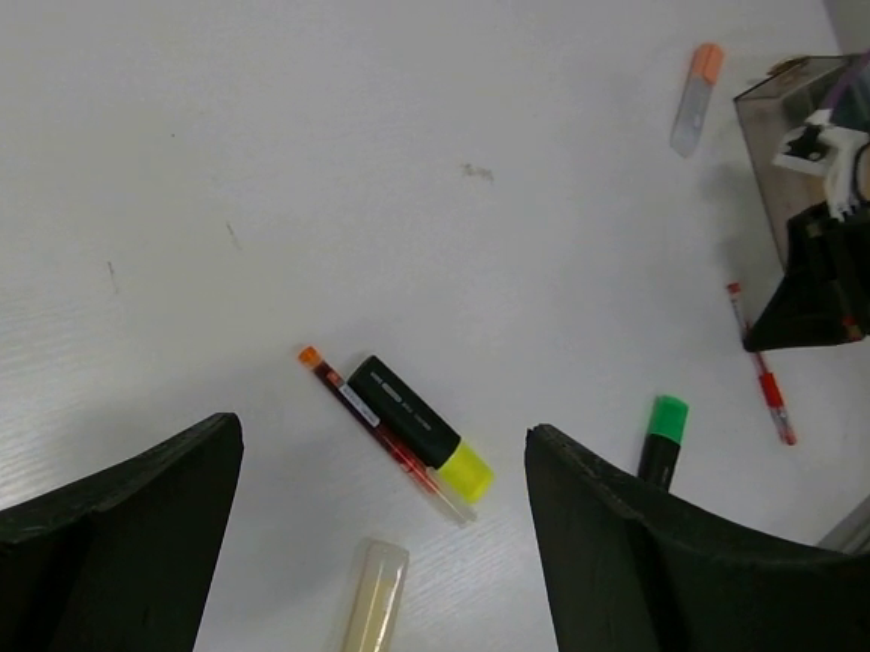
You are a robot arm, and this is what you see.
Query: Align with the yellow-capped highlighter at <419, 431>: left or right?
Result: right
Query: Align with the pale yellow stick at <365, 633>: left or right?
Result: left
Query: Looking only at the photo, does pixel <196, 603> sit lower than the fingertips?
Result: yes
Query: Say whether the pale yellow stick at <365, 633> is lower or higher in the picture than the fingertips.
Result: lower
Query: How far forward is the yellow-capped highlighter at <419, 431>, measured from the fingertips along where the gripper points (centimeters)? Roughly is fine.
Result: 10 centimeters
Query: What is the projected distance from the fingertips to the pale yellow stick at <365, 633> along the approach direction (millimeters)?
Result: 8 millimeters
